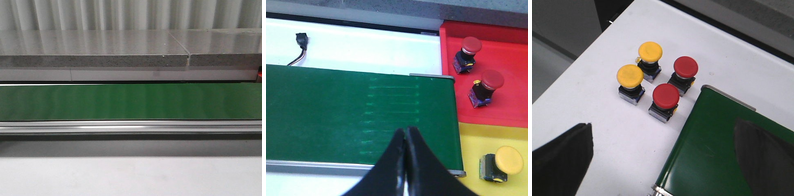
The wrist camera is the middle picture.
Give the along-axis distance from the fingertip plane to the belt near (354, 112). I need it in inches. roughly 7.3 inches
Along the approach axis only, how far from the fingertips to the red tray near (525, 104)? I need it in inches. roughly 11.7 inches
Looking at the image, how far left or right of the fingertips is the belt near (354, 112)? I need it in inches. left by 3.1 inches
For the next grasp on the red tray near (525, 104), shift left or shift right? right
